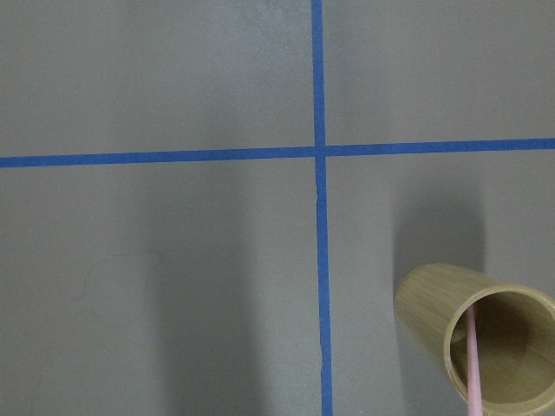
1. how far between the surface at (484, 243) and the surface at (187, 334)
Around 287 millimeters.
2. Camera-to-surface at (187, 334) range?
The camera is 377 millimeters from the surface at (187, 334).
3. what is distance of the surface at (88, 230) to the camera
382 millimeters, roughly.
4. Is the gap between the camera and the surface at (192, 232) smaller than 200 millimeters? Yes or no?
no
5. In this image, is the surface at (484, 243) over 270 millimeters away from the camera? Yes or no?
yes
